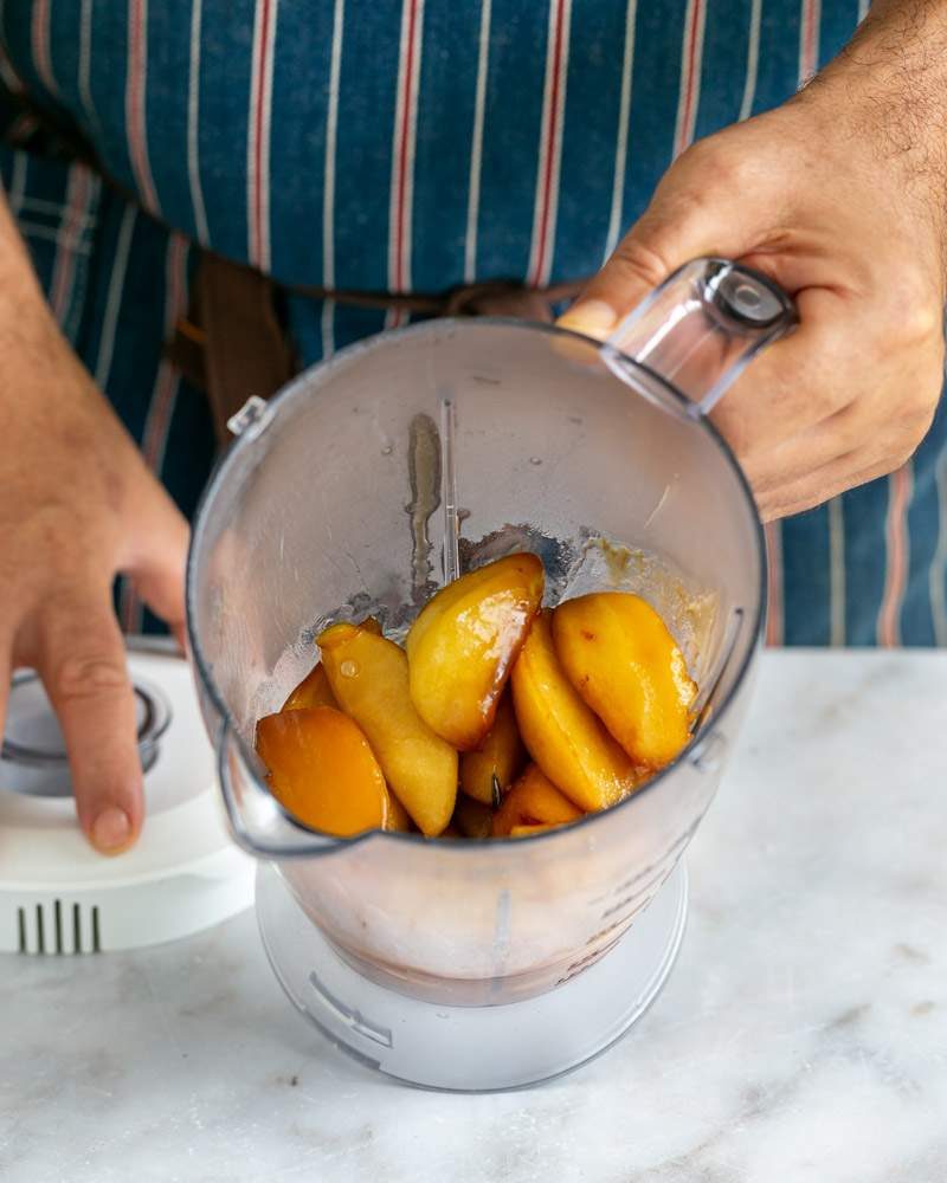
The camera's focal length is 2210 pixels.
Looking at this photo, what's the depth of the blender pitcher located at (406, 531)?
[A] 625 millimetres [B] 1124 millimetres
A
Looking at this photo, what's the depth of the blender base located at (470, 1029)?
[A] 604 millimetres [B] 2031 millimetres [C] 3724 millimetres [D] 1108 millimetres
A
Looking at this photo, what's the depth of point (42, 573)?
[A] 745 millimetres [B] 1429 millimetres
A
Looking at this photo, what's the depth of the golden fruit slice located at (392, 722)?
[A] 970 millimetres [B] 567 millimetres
B
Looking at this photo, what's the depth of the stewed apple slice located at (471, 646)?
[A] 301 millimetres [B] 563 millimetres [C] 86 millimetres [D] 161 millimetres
B
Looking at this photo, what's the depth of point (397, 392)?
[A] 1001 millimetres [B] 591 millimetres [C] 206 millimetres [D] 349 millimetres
B
